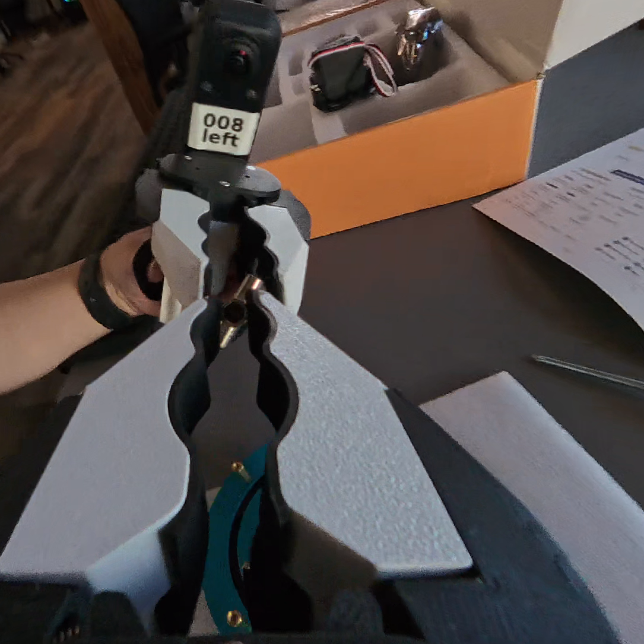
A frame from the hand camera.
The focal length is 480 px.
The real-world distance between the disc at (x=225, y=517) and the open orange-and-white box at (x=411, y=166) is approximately 12.1 inches.
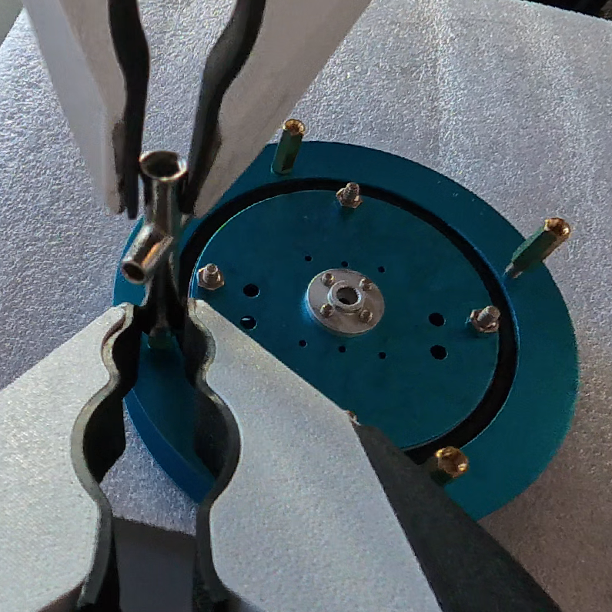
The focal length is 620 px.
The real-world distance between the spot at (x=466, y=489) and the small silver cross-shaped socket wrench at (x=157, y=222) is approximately 3.6 inches.
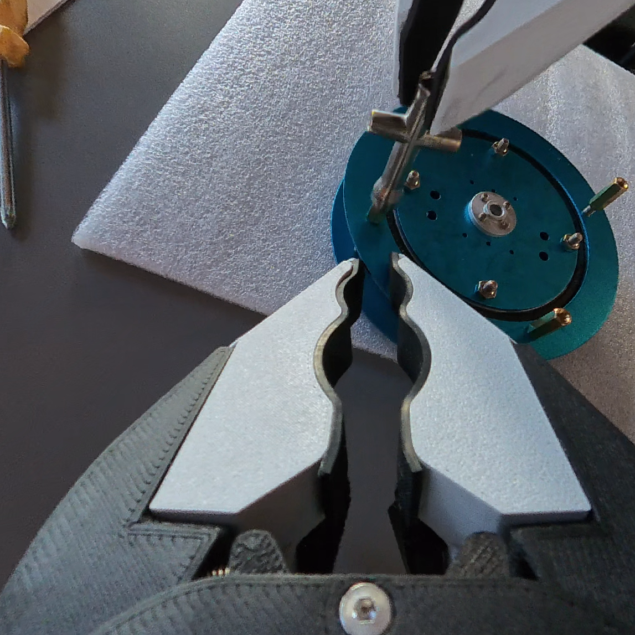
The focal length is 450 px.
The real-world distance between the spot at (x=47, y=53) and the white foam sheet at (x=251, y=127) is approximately 3.4 inches.
